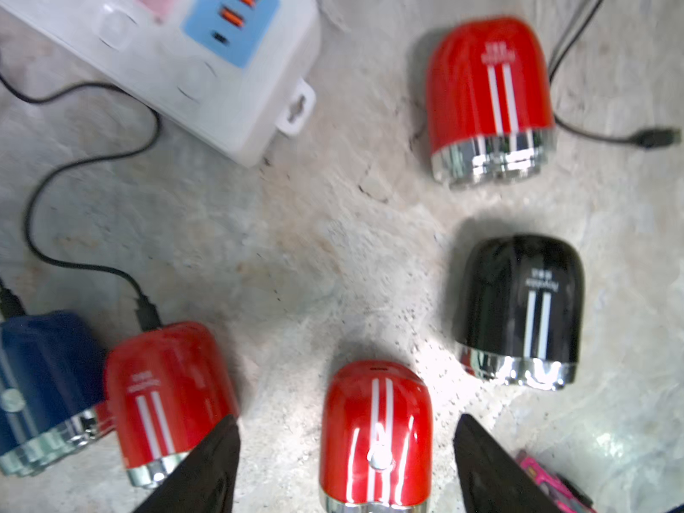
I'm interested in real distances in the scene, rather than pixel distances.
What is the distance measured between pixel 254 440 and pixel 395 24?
235 millimetres

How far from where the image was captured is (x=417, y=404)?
0.443 feet

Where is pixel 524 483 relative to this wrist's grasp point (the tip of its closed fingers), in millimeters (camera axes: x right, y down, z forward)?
(39, -5, -32)

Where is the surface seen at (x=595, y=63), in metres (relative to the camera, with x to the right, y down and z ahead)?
(0.141, -0.101, 0.160)

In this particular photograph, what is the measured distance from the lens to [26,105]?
6.52 inches

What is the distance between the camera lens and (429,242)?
0.532 ft

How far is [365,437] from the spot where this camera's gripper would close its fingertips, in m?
0.048

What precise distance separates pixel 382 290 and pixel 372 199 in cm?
4.9

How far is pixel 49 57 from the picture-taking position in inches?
6.50

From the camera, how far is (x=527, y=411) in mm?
162

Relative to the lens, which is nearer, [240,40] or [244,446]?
[240,40]

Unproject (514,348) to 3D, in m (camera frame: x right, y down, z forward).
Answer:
(0.079, 0.040, 0.130)

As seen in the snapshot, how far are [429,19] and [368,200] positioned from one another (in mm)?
100

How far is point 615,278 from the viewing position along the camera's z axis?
0.160 meters

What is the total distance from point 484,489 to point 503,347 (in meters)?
0.073

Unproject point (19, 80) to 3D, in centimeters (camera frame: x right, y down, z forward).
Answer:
(-18.2, -9.3, 16.6)

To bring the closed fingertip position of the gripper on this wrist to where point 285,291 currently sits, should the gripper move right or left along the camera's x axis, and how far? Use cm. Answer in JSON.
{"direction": "left", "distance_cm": 3.4}

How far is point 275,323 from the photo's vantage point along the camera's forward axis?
0.164 meters

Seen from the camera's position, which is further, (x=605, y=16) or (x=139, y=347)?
(x=605, y=16)

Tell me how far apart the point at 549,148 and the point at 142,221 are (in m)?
0.213

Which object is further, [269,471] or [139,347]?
[269,471]

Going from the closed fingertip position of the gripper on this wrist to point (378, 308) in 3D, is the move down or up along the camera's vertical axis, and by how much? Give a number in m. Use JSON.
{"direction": "up", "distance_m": 0.024}

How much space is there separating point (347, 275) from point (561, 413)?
0.472ft

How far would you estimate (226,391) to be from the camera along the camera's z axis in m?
0.147

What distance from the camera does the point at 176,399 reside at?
13.4cm
